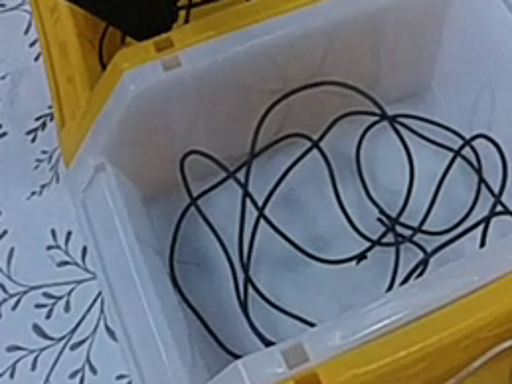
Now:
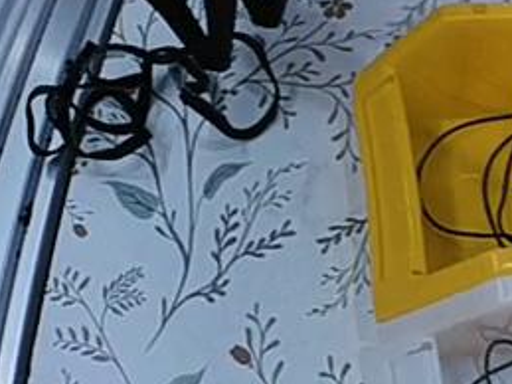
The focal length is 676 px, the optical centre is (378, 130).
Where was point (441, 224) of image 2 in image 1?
hidden
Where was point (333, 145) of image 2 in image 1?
[30, 51]
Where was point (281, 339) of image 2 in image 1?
[9, 228]
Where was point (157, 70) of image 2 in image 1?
out of view
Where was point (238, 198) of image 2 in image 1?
out of view
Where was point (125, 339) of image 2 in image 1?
out of view
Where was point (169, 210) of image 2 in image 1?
out of view
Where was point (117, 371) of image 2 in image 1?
out of view
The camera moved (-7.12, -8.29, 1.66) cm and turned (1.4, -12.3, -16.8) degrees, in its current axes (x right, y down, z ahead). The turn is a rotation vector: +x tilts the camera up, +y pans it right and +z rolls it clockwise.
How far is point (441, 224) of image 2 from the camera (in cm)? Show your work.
In image 1: hidden, so can't triangulate
Depth by eye ≈ 31.5 cm
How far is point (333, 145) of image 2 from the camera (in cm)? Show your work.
In image 1: (30, 51)
Lens distortion: too large to triangulate
Depth by eye ≈ 34.1 cm
